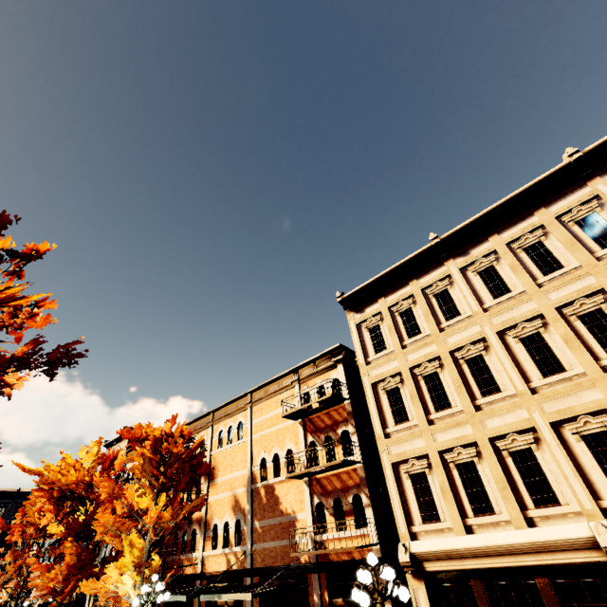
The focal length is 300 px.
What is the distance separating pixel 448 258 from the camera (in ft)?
41.3

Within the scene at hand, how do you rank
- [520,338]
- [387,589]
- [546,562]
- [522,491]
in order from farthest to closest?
1. [520,338]
2. [522,491]
3. [546,562]
4. [387,589]

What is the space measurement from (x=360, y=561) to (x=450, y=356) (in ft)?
26.8

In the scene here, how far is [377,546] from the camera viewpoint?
10891 mm

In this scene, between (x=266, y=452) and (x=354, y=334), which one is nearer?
(x=354, y=334)

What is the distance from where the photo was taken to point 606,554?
674 cm

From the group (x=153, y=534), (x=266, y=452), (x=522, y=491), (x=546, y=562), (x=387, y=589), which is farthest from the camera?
(x=266, y=452)

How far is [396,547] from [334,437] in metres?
4.54

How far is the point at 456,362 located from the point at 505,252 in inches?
174

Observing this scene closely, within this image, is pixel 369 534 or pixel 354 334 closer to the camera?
pixel 369 534

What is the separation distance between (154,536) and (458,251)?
1780 cm

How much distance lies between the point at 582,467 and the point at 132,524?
693 inches

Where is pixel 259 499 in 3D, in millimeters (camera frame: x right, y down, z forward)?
(-2251, 9997, 15492)

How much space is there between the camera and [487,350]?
10.4 m

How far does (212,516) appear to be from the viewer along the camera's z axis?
1722 cm

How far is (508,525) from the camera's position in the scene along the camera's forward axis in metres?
8.27

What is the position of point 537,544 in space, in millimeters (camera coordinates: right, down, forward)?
(5795, 5983, 7523)

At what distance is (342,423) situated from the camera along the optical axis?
14.0 m

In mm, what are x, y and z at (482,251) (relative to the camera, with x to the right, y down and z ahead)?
(6912, -1999, 11734)

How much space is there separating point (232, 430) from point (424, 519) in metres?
12.6

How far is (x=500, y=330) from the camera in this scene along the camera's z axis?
10.3m

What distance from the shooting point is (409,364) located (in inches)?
467

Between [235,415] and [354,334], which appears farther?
[235,415]
